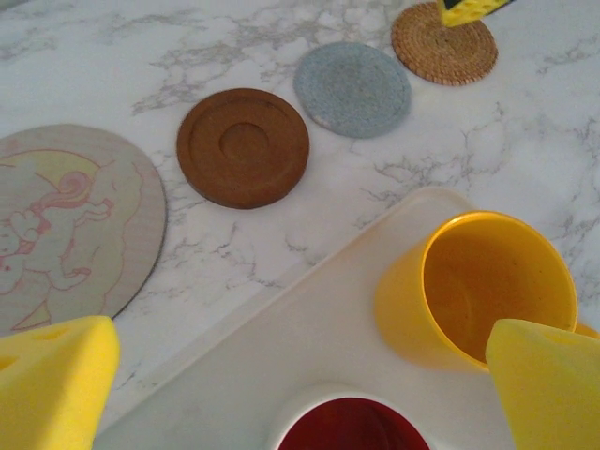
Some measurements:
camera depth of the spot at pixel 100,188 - 0.286 metres
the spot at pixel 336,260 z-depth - 0.278 metres
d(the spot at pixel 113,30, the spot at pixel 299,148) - 0.218 metres
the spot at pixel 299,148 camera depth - 0.304 metres
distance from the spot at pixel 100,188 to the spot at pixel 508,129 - 0.358 metres
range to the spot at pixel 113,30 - 0.345 metres
